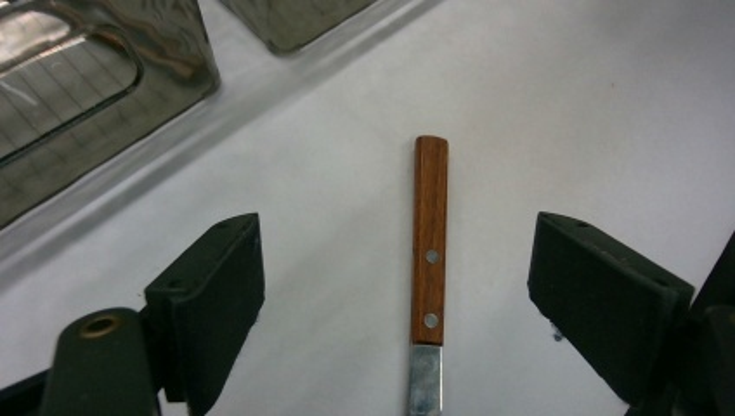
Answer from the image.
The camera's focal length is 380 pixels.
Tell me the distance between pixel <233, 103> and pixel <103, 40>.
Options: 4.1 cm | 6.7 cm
6.7 cm
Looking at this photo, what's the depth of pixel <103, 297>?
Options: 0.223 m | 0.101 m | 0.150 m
0.150 m
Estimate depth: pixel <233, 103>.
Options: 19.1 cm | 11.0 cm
19.1 cm
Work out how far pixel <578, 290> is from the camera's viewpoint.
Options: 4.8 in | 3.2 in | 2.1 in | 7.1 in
3.2 in
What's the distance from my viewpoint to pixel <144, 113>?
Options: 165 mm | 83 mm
165 mm
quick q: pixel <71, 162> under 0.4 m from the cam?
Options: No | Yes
Yes
